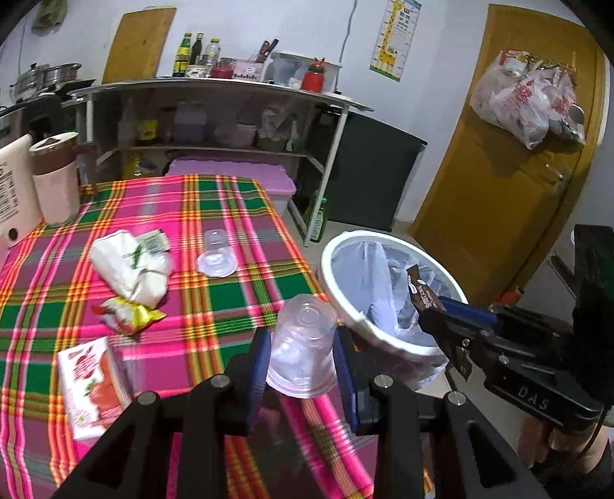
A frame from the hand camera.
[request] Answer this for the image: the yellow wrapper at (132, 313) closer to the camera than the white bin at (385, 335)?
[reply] yes
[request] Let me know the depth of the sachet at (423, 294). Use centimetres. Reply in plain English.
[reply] The range from the camera to the sachet at (423, 294) is 15.8 cm.
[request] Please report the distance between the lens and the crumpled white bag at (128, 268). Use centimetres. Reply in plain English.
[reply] The camera is separated from the crumpled white bag at (128, 268) by 18.1 cm.
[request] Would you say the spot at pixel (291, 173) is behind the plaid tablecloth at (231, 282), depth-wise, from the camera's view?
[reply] yes
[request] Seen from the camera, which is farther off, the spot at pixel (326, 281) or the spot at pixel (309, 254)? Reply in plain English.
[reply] Of the spot at pixel (326, 281) and the spot at pixel (309, 254), the one farther from the camera is the spot at pixel (309, 254).
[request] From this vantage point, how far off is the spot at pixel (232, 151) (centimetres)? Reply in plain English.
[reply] From the lens, the spot at pixel (232, 151) is about 106.7 cm away.
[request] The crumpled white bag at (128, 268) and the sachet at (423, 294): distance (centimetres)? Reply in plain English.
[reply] The sachet at (423, 294) lies at a distance from the crumpled white bag at (128, 268) of about 24.2 cm.
